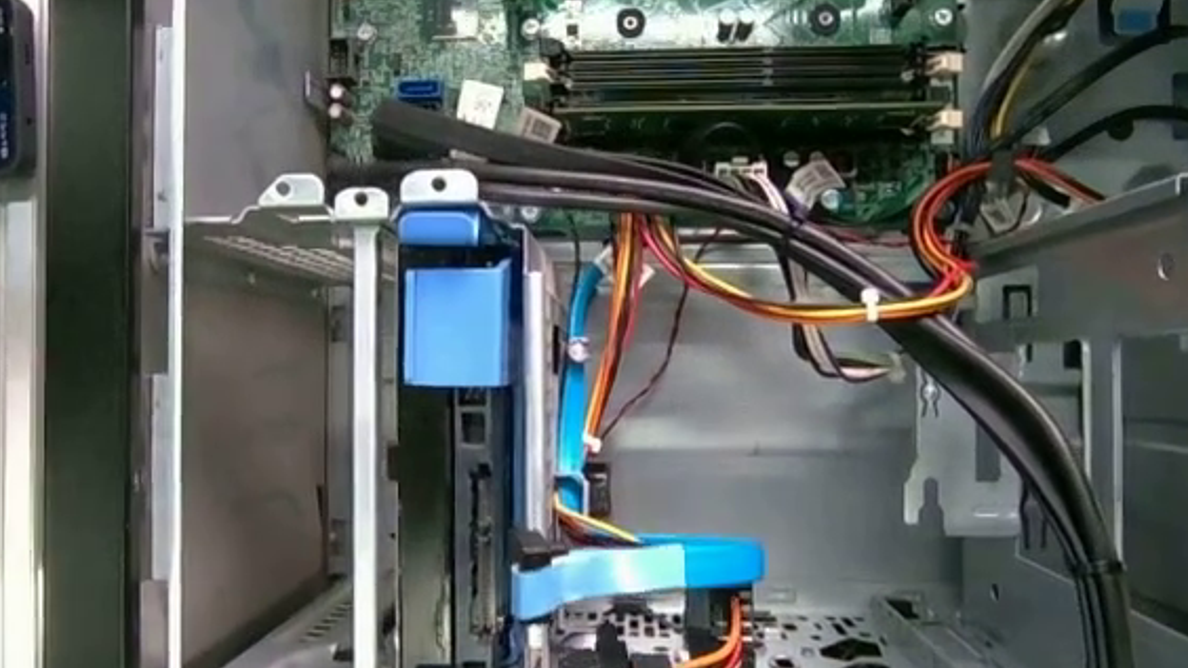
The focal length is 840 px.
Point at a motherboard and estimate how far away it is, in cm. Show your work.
Position in the image: (708, 5)
Edges: (331, 32), (959, 32)
Apparent span = 959 - 331 = 628 px
Real span ~ 24.4 cm
Depth = focal length * real span / apparent span = 840 * 24.4 / 628 = 32.6 cm
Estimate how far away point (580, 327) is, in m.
0.270
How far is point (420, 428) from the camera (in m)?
0.189
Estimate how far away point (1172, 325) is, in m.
0.191
